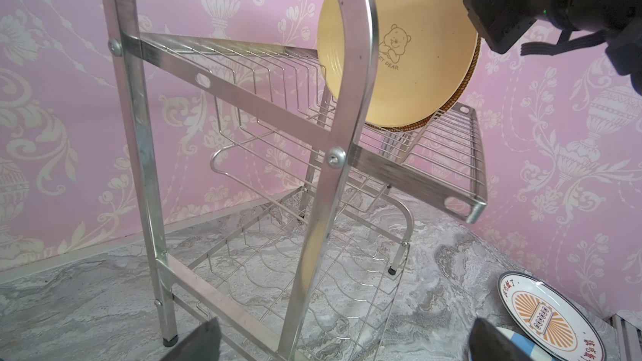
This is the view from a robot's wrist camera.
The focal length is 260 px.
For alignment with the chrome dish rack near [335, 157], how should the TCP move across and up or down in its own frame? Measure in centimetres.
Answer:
It's 0.5 centimetres to the left and 4.3 centimetres up in the gripper's frame.
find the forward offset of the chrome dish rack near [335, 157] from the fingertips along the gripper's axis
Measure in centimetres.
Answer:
5.5 centimetres more.
